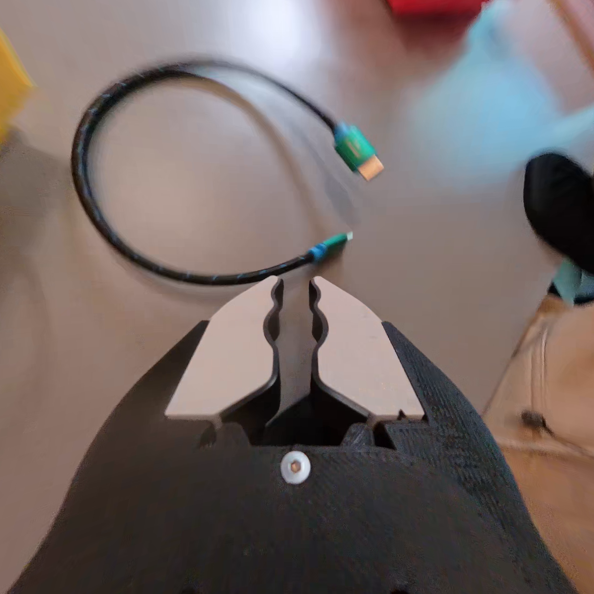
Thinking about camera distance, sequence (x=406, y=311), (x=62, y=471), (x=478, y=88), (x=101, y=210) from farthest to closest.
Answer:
(x=478, y=88)
(x=406, y=311)
(x=101, y=210)
(x=62, y=471)

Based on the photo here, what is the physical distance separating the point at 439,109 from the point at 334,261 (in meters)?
0.23

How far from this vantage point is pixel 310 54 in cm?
22.0

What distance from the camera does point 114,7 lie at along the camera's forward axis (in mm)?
168

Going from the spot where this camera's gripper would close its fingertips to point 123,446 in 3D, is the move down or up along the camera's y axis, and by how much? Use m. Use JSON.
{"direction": "down", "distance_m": 0.043}

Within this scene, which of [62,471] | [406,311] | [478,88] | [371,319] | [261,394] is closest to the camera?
[261,394]

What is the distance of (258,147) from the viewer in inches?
7.43

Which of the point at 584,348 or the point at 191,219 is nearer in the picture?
the point at 191,219

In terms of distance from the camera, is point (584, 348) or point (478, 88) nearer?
point (584, 348)

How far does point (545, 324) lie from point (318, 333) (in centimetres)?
28.0

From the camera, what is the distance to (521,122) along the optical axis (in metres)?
0.32

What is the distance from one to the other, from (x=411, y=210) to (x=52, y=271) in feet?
0.88

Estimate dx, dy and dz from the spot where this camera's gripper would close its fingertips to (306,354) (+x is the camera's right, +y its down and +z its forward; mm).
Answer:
(7, 50, 33)

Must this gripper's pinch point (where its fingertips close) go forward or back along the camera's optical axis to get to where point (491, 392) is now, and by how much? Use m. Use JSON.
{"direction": "forward", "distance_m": 0.089}

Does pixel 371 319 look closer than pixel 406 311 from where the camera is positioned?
Yes

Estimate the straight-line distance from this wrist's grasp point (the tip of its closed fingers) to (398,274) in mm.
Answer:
115

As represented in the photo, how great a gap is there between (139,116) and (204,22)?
10.0 centimetres

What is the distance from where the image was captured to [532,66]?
356mm

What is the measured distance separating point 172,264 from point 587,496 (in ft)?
1.05

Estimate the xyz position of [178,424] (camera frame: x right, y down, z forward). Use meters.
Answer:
(-0.029, 0.031, 0.061)

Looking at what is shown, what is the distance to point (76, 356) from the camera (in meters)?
0.13

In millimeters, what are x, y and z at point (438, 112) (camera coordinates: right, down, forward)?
(153, -200, 269)

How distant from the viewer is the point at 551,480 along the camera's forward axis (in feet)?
0.62

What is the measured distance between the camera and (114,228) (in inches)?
5.82

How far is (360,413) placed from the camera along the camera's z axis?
64 millimetres

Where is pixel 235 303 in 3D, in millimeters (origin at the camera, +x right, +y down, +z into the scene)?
(-26, 3, 104)
